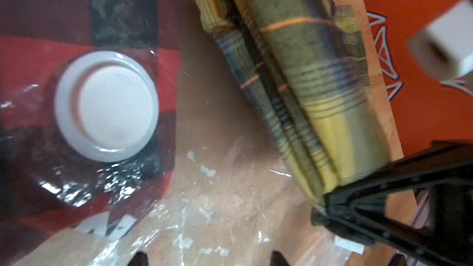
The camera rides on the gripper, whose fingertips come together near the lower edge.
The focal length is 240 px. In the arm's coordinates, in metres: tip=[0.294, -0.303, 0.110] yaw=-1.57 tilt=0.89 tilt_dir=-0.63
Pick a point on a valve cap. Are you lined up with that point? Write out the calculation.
Valve cap: at (105, 116)
Spot straight below the gripper: (130, 229)
Gap right in the image ~ -0.032 m
Gap up in the image ~ 0.060 m
Image right, in the arm's axes = (cos(yaw), sin(yaw)) = (cos(-1.57), sin(-1.57)) = (0.001, -1.000)
Image up, in the arm's axes = (-sin(yaw), cos(yaw)) = (1.000, 0.001)
Move = gap right * image right + gap up * image up = -0.032 * (0.001, -1.000) + 0.060 * (1.000, 0.001) = (0.060, 0.032) m
Target = tip + move = (0.294, -0.303) + (0.060, 0.032) = (0.354, -0.271) m
Distance to move = sqrt(0.060**2 + 0.032**2) = 0.068 m
Lined up (within 0.02 m)? 0.068 >= 0.02, so no
